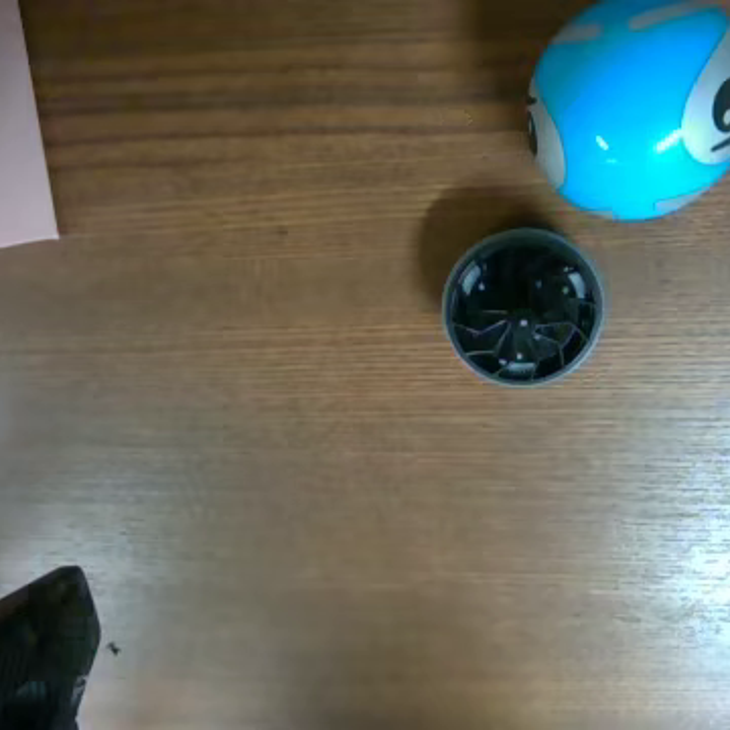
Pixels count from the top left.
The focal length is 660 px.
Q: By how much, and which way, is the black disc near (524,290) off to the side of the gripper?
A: 35 mm right
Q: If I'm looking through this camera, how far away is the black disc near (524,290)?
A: 209 mm
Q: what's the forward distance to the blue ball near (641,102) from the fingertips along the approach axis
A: 103 mm
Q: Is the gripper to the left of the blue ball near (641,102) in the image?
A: yes
